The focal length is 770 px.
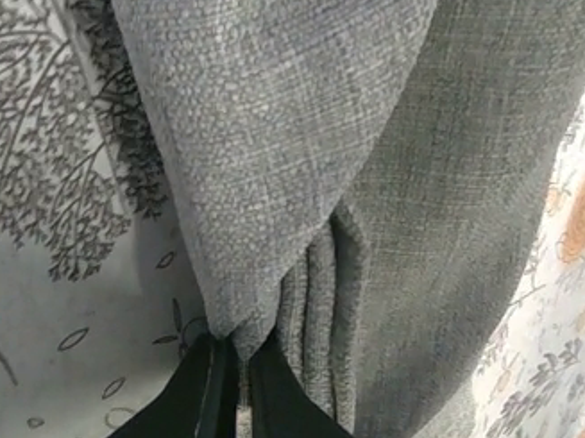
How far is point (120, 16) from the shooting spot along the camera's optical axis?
0.105 meters

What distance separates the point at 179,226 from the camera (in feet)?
0.438

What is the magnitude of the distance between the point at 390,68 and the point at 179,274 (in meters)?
0.051

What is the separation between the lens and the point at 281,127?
0.385 feet

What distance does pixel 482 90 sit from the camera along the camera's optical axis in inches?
5.62

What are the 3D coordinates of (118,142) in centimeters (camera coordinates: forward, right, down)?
(11.7, -2.7, -1.2)

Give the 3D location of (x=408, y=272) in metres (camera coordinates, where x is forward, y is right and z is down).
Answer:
(0.163, 0.024, 0.011)

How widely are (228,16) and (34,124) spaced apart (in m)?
0.030

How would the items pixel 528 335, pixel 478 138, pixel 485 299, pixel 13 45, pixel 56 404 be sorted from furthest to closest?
pixel 528 335 > pixel 485 299 > pixel 478 138 > pixel 56 404 > pixel 13 45

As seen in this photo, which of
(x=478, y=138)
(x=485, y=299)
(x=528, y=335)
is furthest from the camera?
(x=528, y=335)

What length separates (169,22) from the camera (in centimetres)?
10.4

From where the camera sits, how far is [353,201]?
14.7cm

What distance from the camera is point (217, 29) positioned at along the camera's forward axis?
0.106 metres

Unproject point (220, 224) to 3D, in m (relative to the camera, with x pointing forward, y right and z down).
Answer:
(0.119, -0.011, 0.001)

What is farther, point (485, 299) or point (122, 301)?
point (485, 299)

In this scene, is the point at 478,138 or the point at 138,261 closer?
the point at 138,261

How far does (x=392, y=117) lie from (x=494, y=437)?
0.738 feet

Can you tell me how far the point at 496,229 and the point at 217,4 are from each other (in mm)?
94

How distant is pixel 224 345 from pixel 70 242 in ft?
0.107

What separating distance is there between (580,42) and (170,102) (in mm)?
78

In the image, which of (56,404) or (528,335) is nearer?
(56,404)

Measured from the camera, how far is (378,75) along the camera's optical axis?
123 millimetres

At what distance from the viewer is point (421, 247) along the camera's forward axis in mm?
160
